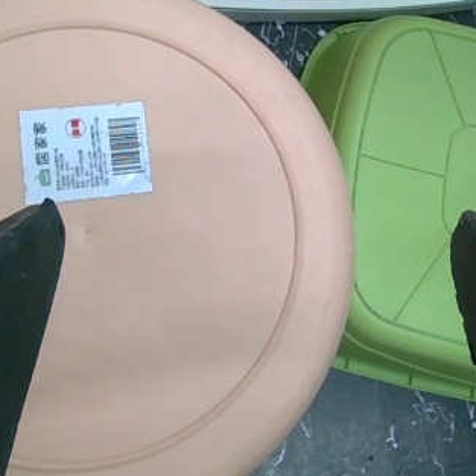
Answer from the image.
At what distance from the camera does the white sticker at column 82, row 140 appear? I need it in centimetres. The white sticker at column 82, row 140 lies at roughly 23.2 centimetres from the camera.
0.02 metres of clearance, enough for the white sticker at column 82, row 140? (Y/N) N
